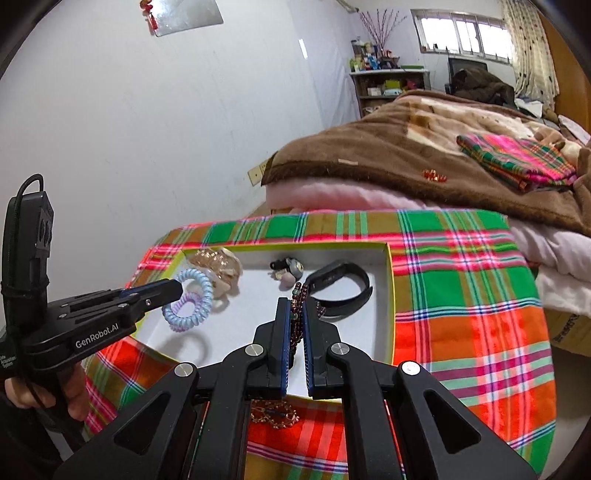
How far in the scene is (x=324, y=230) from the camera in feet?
0.961

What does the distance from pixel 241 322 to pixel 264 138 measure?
46.28 inches

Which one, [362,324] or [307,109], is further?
[307,109]

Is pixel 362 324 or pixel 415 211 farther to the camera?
pixel 415 211

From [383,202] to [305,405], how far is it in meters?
0.334

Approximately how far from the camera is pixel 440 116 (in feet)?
2.006

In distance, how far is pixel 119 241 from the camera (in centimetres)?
71.9

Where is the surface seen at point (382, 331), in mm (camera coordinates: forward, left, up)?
(174, -75, -70)

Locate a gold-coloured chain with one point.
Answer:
[273,412]

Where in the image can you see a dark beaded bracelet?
[300,295]

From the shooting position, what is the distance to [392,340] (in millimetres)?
143

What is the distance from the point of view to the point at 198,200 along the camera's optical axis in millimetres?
976

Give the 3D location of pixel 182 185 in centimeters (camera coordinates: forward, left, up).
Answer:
(89.2, 49.2, 27.5)

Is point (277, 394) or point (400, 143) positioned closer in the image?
point (277, 394)

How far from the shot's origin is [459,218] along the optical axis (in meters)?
0.241

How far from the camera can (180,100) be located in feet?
2.427

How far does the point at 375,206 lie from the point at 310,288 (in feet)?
0.753

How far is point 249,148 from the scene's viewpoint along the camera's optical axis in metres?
1.111

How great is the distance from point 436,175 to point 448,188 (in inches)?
2.76
